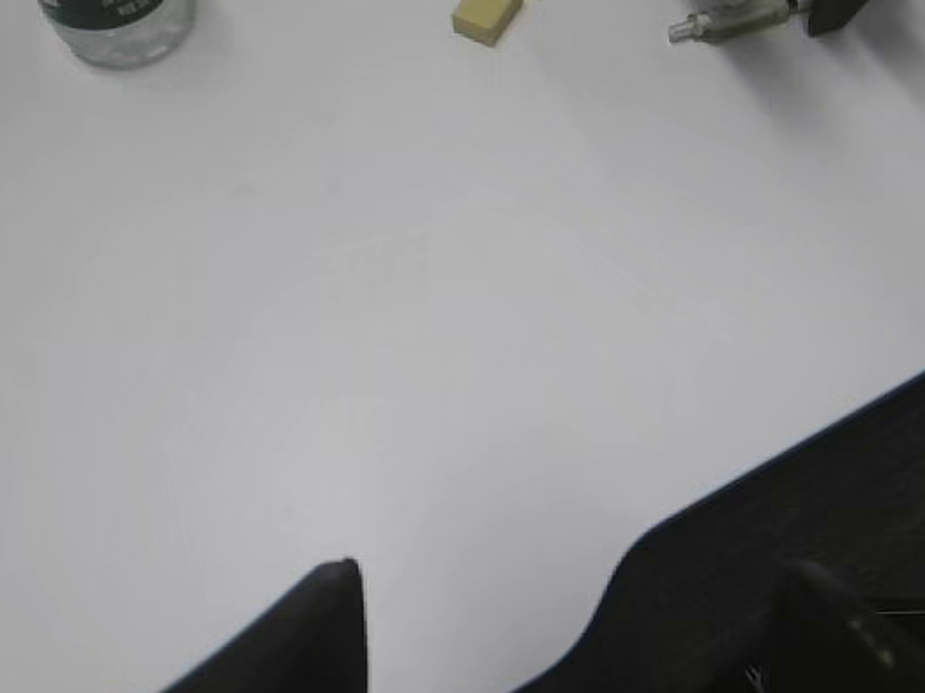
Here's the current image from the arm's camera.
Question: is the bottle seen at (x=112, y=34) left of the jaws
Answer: Yes

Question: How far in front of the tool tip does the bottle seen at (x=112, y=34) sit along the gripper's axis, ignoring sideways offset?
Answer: 12.0 inches

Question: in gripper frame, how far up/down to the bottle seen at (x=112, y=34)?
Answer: Up: 3.2 inches

